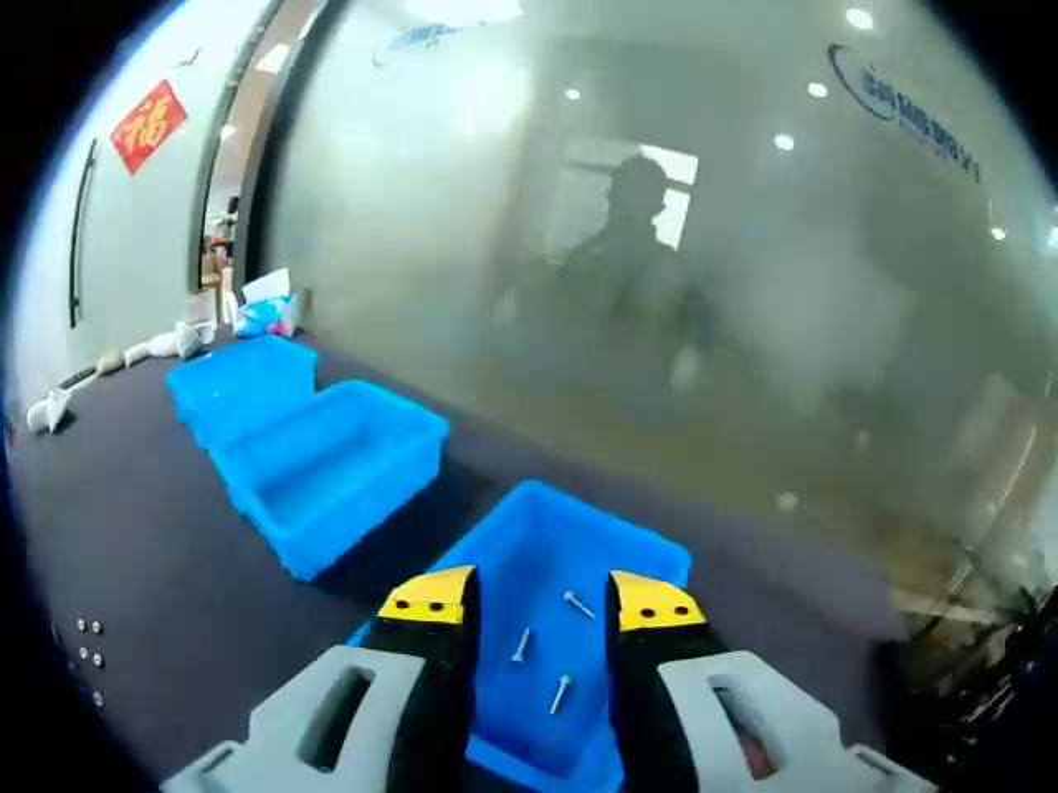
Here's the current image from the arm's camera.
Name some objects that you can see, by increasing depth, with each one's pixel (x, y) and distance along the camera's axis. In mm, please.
1. blue plastic bin: [544, 557]; 224 mm
2. blue plastic bin: [331, 470]; 255 mm

